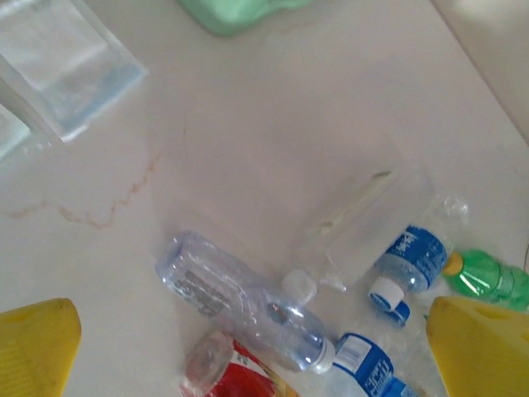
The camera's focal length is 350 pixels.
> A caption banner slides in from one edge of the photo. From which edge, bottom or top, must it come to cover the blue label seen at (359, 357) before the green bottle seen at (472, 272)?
bottom
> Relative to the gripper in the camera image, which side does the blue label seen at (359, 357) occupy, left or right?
right
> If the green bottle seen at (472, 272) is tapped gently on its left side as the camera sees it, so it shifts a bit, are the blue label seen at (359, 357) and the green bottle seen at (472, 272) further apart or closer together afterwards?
further apart
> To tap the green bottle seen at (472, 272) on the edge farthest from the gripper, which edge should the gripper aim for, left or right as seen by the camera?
right
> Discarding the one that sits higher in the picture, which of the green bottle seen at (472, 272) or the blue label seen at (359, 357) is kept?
the blue label
